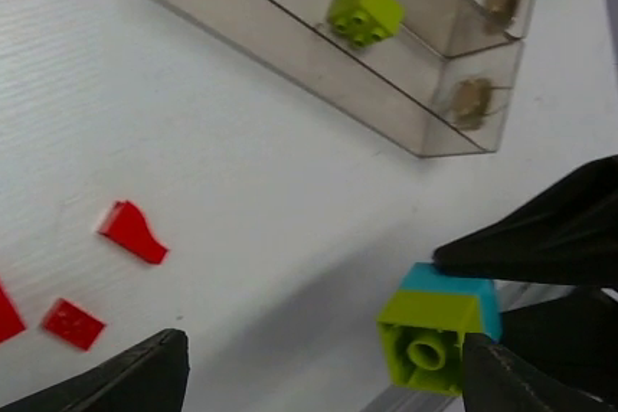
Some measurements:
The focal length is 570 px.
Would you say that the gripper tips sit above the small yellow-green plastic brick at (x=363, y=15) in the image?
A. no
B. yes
A.
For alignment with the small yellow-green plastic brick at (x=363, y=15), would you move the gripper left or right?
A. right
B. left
A.
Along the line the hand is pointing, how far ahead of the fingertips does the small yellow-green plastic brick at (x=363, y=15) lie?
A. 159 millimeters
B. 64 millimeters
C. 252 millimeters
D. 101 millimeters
C.
